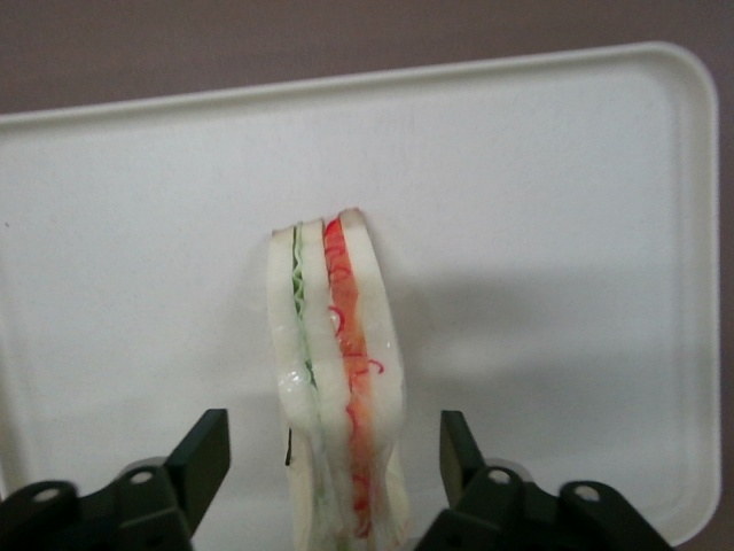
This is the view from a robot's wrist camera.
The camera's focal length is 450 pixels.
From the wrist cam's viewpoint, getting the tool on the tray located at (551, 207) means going up.
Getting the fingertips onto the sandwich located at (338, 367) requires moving 0.0 inches right, 0.7 inches up and 0.3 inches forward.
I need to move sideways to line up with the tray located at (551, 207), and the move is 4.2 inches right.
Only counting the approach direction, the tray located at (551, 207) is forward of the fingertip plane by 3.1 inches.
